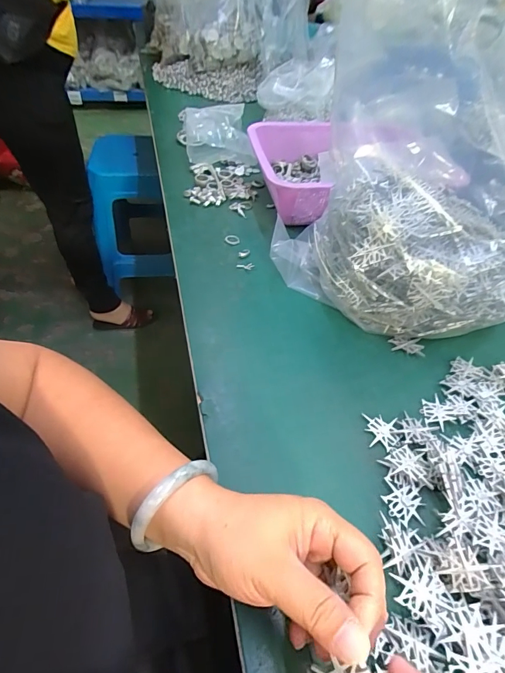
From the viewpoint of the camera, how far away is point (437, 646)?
0.250 meters

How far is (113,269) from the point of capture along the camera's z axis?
1.394 m

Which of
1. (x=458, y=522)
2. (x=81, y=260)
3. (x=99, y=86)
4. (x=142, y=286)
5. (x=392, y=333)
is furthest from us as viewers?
(x=99, y=86)

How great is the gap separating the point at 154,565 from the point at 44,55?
3.398 feet

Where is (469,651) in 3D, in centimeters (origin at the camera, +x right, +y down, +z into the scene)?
(13.6, 19.7, 24.1)

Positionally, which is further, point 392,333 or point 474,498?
point 392,333

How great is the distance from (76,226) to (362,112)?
80.7cm

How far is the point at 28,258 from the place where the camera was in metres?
1.564

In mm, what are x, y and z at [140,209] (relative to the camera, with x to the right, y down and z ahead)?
(-473, -534, 1623)

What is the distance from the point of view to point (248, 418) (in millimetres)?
359

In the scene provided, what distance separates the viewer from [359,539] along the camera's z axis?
21.4 cm

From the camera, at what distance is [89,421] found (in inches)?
11.04

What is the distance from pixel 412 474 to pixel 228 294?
0.923ft

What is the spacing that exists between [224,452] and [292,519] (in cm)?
12.9

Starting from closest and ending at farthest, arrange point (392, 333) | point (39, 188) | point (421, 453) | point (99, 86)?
point (421, 453), point (392, 333), point (39, 188), point (99, 86)

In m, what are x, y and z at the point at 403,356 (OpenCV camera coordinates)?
(0.168, 0.022, 0.427)

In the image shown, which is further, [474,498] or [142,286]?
[142,286]

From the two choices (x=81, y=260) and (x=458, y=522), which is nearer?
(x=458, y=522)

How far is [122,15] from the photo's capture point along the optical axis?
2.044m

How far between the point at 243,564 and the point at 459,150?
0.876 metres

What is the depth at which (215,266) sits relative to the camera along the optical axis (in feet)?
1.681

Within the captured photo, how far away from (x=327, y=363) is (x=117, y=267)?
45.64 inches

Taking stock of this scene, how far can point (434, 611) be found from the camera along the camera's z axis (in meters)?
0.258
